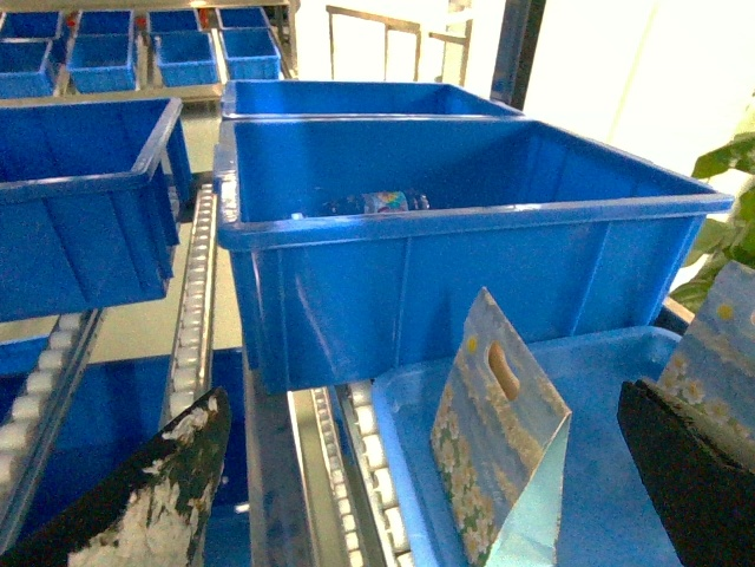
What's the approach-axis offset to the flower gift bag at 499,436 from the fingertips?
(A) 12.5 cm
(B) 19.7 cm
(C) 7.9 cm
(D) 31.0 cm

(A) 12.5 cm

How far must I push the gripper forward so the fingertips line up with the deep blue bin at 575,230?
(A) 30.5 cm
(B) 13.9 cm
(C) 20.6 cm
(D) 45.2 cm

(A) 30.5 cm

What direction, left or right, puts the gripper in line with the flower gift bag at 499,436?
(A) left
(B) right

(B) right

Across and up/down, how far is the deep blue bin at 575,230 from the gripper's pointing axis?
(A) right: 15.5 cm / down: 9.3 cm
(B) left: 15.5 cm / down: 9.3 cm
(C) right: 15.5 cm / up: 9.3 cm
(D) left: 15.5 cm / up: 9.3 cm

(A) right: 15.5 cm / down: 9.3 cm

